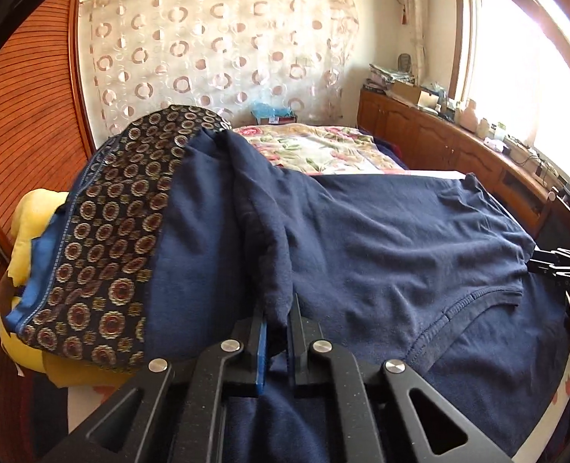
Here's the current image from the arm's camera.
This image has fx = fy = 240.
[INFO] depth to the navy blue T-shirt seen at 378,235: 21.6 centimetres
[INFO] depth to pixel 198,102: 157.8 centimetres
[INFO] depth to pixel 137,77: 127.2 centimetres
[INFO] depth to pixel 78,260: 11.5 centimetres
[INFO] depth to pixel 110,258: 11.8 centimetres
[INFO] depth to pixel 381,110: 169.0 centimetres
